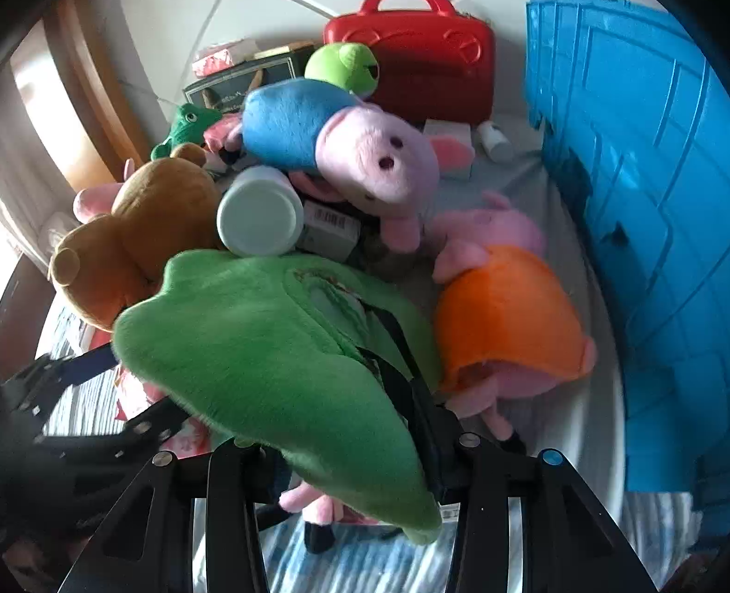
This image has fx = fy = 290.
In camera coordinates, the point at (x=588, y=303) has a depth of 226 millimetres.
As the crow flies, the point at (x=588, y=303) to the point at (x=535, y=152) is 294 millimetres.
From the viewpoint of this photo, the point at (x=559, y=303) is 159 millimetres away.
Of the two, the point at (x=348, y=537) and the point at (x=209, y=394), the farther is the point at (x=348, y=537).
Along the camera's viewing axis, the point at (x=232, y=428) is 69 millimetres out.
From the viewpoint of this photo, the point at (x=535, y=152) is 374 millimetres away.
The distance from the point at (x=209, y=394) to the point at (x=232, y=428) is 12 millimetres.
